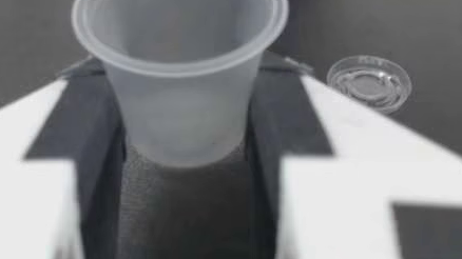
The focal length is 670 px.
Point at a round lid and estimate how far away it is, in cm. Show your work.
Pixel: (368, 83)
Opposite edges: (336, 61), (407, 97)
Size in pixels = √((407 − 336)² + (97 − 61)²) = 80 px
Real size ≈ 4.3 cm
Distance from the camera = focal length × real size ÷ size in pixels = 670 × 4.3 ÷ 80 = 36.0 cm
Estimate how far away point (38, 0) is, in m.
0.454
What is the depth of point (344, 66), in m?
0.371
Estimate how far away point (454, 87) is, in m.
0.353
